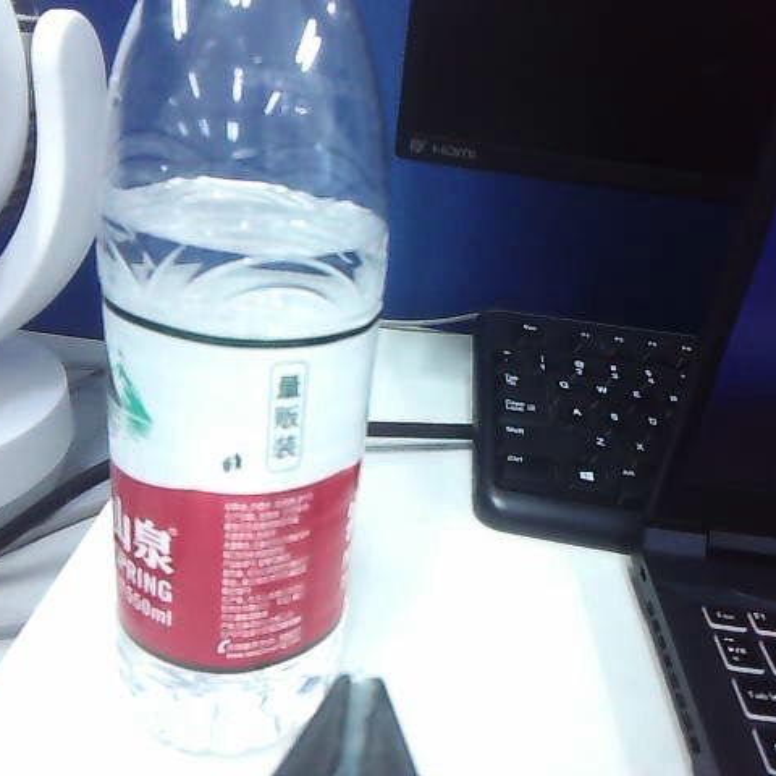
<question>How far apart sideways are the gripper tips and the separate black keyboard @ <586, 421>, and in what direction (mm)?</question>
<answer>Right by 81 millimeters</answer>
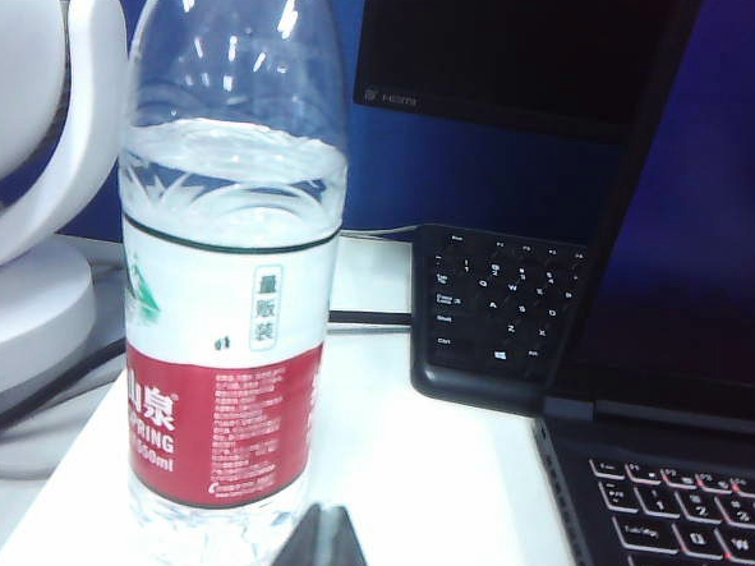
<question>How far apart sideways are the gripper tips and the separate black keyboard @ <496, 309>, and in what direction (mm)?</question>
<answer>Right by 76 millimeters</answer>
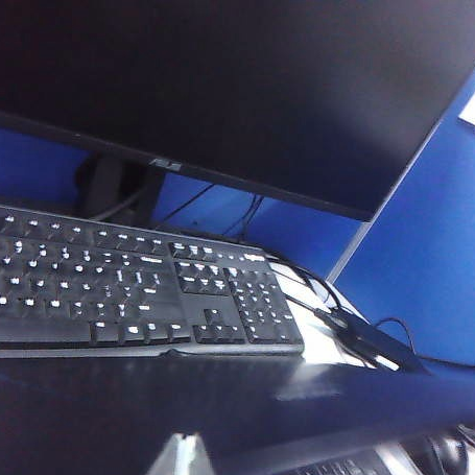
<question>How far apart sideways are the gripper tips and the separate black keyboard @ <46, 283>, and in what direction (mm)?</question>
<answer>Left by 141 millimeters</answer>
